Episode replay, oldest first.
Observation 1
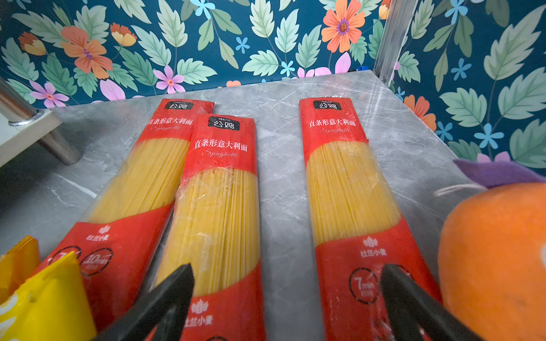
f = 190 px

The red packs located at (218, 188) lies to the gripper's left.
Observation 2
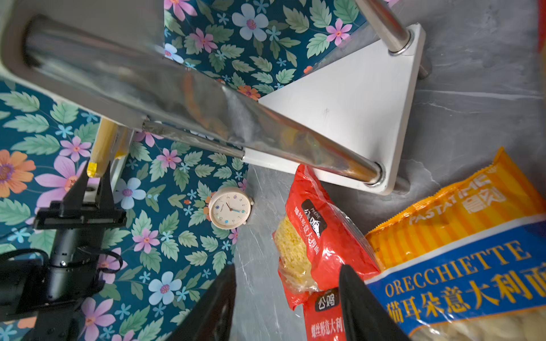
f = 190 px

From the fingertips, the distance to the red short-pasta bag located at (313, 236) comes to 20 cm.
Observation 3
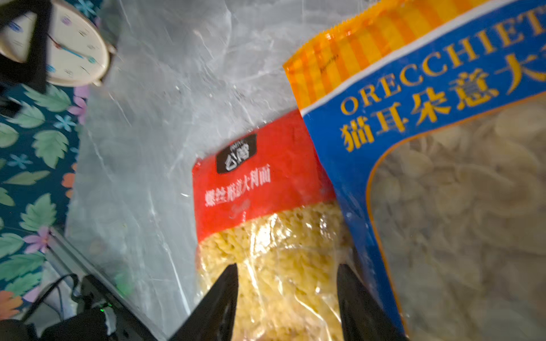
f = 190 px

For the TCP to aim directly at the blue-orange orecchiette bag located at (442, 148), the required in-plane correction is 8 cm right and 5 cm up.
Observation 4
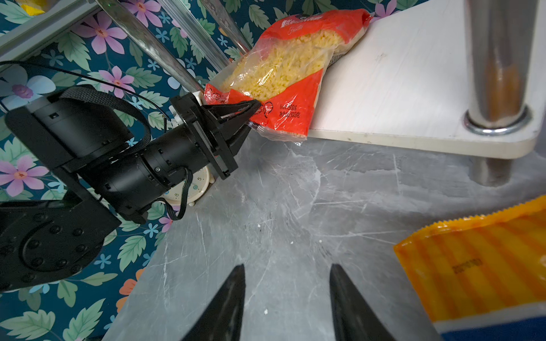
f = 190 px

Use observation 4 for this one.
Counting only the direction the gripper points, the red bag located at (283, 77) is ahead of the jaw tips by 23 cm.
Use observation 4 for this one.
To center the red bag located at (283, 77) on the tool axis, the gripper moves 0 cm right and 7 cm up.
